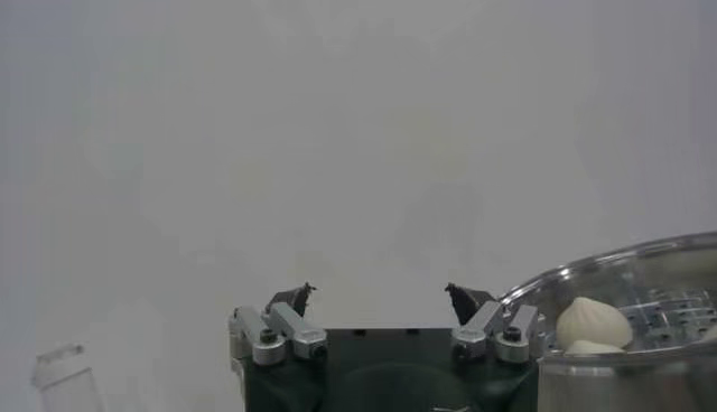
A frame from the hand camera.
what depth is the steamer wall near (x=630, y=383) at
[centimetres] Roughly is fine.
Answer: 24
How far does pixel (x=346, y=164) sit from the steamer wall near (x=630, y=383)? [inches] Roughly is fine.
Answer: 20
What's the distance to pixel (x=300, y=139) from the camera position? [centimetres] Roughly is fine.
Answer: 67
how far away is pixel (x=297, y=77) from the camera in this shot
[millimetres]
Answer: 672
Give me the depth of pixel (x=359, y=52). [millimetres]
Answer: 679
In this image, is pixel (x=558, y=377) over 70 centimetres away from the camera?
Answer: no
